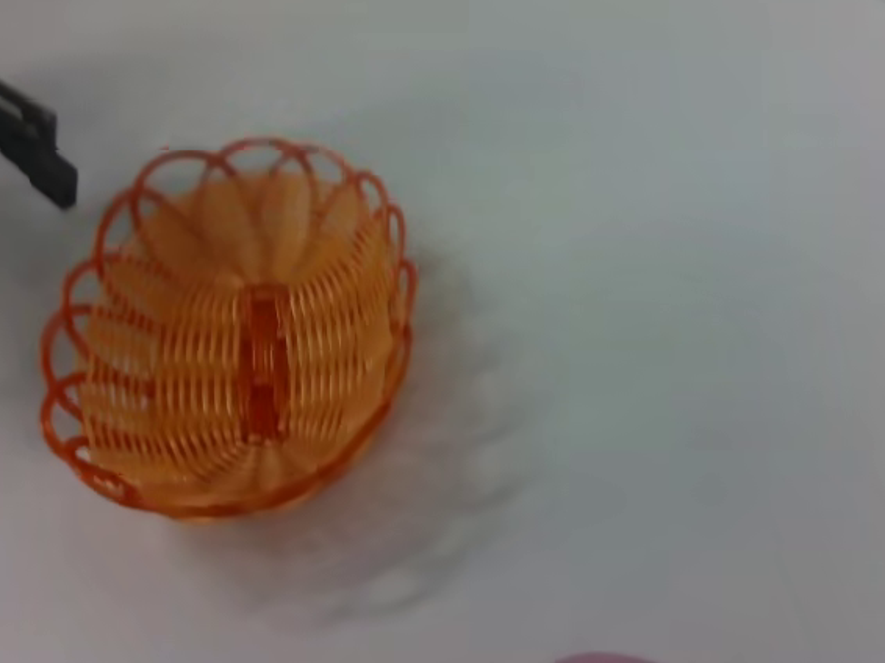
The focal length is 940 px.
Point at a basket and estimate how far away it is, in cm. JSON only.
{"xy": [241, 336], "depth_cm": 36.6}
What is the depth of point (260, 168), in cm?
42.8
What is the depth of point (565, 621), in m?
0.29
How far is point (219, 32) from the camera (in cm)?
53.1
